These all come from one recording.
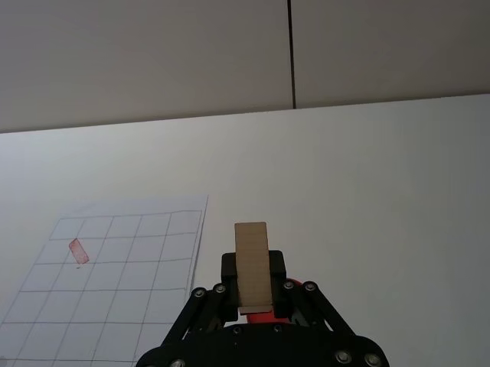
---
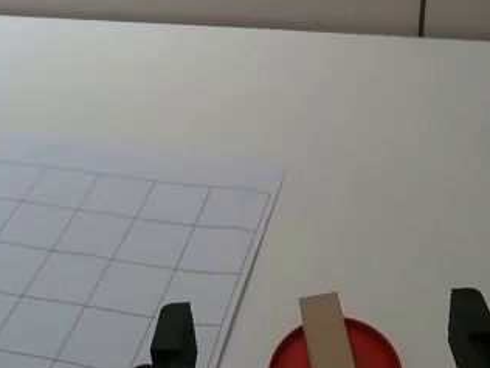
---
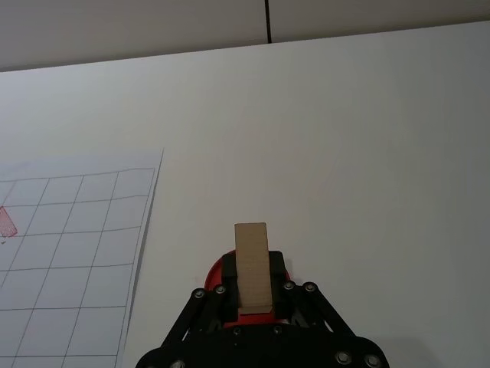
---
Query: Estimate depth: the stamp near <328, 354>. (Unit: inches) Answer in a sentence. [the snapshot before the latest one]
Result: Judging by eye, the stamp near <328, 354> is 10.5in from the camera.
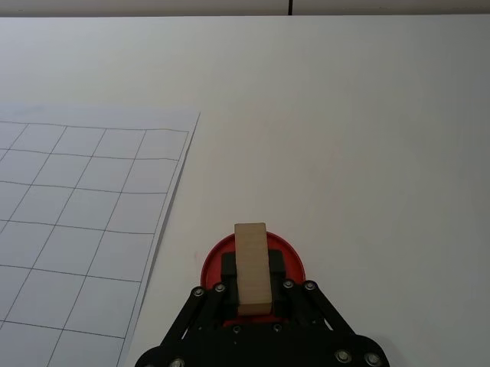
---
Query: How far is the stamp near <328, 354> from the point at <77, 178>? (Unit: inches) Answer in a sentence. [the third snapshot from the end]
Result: From the stamp near <328, 354> to the point at <77, 178> it is 8.8in.
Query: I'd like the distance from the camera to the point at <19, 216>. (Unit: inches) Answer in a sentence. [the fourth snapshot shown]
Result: In camera coordinates, the point at <19, 216> has a depth of 8.9in.
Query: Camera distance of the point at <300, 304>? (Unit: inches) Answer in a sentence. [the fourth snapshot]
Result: Along the camera's viewing axis, the point at <300, 304> is 5.6in out.
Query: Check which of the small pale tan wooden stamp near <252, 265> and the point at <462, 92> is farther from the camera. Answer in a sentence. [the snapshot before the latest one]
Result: Of the small pale tan wooden stamp near <252, 265> and the point at <462, 92>, the one with the larger depth is the point at <462, 92>.
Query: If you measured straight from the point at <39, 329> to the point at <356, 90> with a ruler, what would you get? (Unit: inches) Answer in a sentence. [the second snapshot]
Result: In the real scene, the point at <39, 329> and the point at <356, 90> are separated by 10.4in, point to point.
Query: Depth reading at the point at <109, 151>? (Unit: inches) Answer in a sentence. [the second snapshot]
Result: Seen from the camera, the point at <109, 151> lies at a depth of 17.0in.
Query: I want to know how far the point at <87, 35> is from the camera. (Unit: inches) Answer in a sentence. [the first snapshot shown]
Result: Seen from the camera, the point at <87, 35> lies at a depth of 16.0in.
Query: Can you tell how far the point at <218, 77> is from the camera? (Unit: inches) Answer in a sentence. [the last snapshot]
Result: Along the camera's viewing axis, the point at <218, 77> is 11.6in out.
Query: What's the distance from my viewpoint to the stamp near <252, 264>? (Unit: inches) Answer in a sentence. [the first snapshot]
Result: The camera depth at the stamp near <252, 264> is 6.4in.
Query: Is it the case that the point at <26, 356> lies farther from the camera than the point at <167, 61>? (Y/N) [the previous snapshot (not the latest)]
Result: N
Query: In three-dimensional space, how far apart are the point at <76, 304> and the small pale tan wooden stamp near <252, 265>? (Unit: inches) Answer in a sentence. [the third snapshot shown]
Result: As the crow flies, the point at <76, 304> to the small pale tan wooden stamp near <252, 265> is 6.6in.
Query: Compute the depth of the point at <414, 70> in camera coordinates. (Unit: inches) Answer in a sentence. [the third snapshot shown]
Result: The range from the camera to the point at <414, 70> is 12.8in.
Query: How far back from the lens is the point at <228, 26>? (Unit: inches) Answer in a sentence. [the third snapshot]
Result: The point at <228, 26> appears at a camera distance of 14.6in.
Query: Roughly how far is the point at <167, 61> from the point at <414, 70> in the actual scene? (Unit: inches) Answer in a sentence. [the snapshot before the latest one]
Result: The actual distance between the point at <167, 61> and the point at <414, 70> is close to 11.6in.
